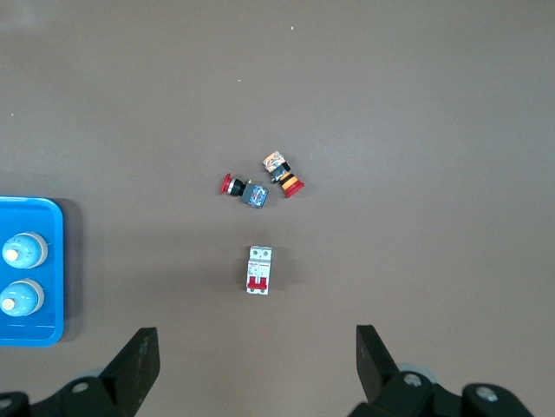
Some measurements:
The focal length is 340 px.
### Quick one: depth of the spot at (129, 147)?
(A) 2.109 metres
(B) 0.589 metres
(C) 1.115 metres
(B)

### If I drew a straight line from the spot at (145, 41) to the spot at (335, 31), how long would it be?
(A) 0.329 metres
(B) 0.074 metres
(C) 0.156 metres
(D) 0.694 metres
(A)

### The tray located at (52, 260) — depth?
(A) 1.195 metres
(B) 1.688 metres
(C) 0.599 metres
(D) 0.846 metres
(C)

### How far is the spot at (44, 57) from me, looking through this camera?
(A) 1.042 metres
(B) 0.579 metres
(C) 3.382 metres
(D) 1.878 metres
(B)

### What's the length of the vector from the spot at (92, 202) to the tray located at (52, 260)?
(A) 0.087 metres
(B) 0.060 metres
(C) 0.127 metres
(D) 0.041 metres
(C)

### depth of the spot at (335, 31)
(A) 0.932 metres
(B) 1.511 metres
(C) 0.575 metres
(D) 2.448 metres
(C)

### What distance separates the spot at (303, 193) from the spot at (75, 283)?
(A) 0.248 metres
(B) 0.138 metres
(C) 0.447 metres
(C)

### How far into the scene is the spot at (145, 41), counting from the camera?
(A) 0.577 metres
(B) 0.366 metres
(A)

